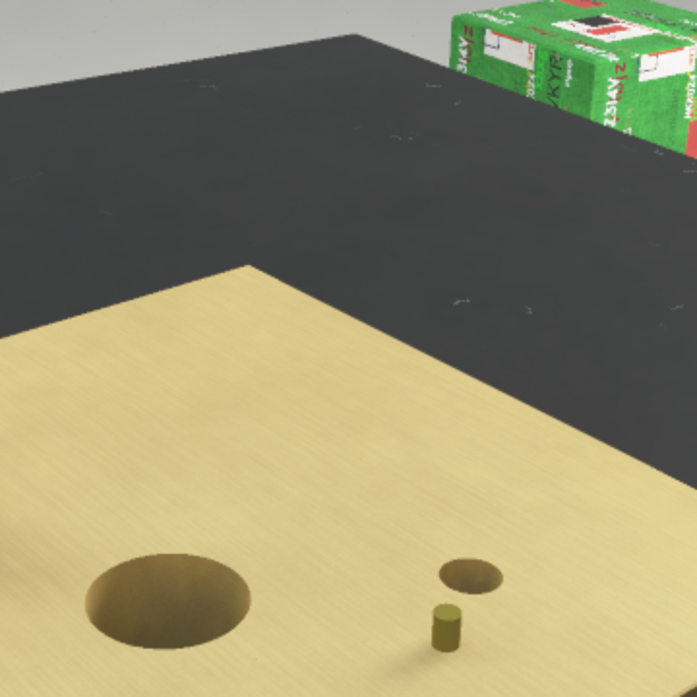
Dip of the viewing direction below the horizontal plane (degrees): 26 degrees
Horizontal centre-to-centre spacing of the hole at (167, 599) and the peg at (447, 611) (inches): 2 inches
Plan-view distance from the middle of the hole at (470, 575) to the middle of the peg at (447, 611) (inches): 1 inch
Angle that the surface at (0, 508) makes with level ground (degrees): 0 degrees
